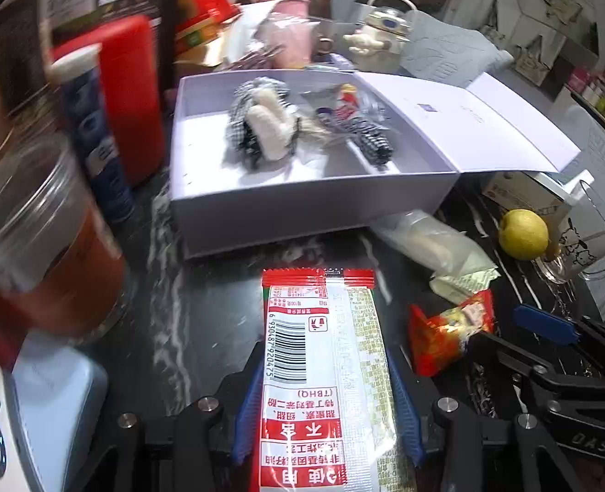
Q: What distance separates point x=415, y=49 from the camera? Reply in plain English.
A: Relative to the camera, point x=415, y=49 sits at a depth of 64.0 centimetres.
Q: From this vantage point, how far off is the red-and-white snack packet? Reply in plain English.
A: The depth at the red-and-white snack packet is 8.7 centimetres.
Q: Guess how far the open white box located at x=307, y=204 is from the lens. Reply in plain English.
A: The depth at the open white box located at x=307, y=204 is 19.0 centimetres.
